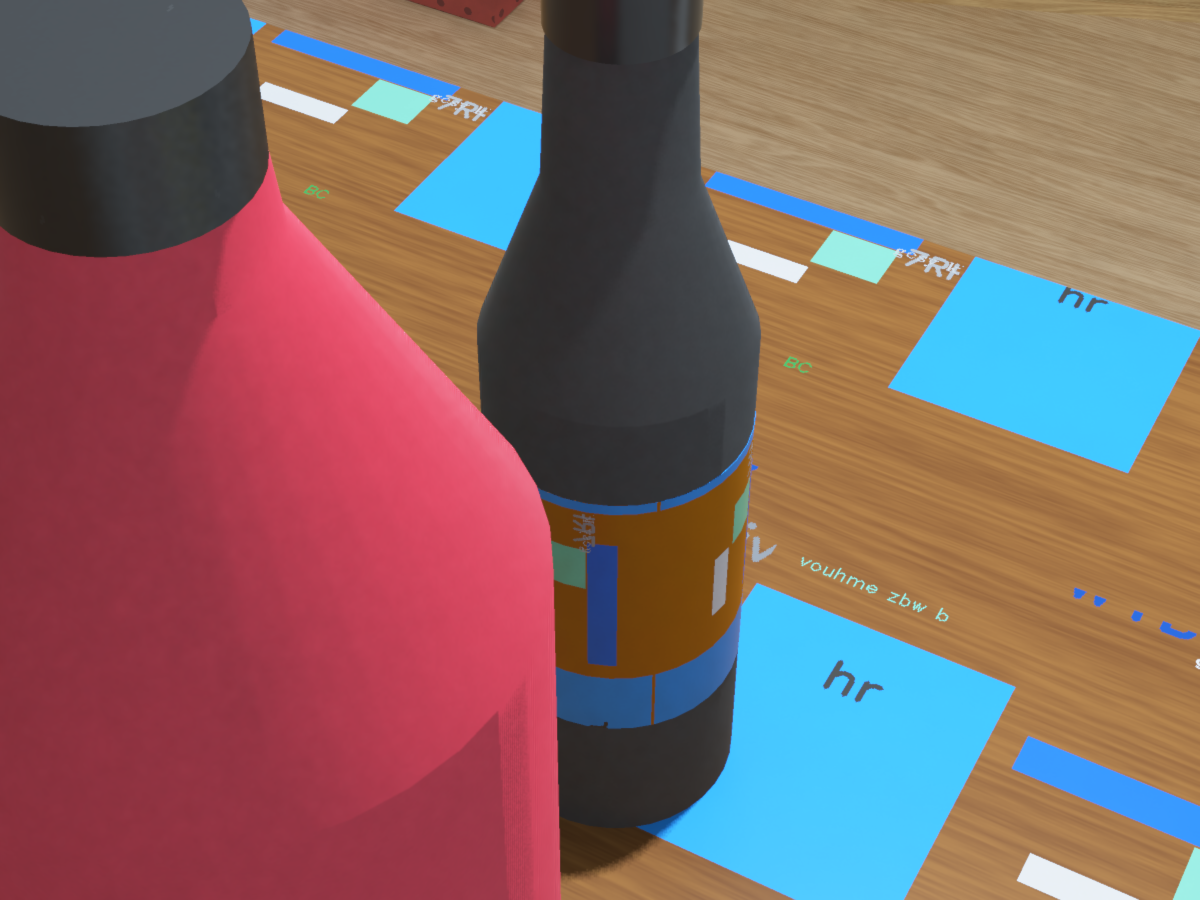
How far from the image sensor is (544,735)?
0.885 ft

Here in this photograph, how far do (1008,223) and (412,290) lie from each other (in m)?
1.335

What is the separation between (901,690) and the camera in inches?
21.44

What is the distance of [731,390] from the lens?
0.424 meters

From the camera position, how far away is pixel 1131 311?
653 mm

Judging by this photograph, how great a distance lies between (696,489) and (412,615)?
20.5 centimetres

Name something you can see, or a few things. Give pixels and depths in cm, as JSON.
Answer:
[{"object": "bottle", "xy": [630, 408], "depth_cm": 41.5}]

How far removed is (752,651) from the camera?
1.817ft

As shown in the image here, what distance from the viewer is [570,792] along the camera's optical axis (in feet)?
1.662

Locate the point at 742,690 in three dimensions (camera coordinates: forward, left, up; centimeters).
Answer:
(54.4, -3.7, -6.3)

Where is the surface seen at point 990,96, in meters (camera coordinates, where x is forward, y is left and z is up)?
(2.055, -0.387, 0.350)

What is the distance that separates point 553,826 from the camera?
0.290m

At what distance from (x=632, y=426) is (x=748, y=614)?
0.519 ft

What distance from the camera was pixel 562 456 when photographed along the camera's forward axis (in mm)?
426

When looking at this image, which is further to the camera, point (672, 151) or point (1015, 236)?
point (1015, 236)

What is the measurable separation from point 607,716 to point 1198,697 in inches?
6.55

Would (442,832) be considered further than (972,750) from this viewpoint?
No

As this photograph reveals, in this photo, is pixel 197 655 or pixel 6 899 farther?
pixel 6 899
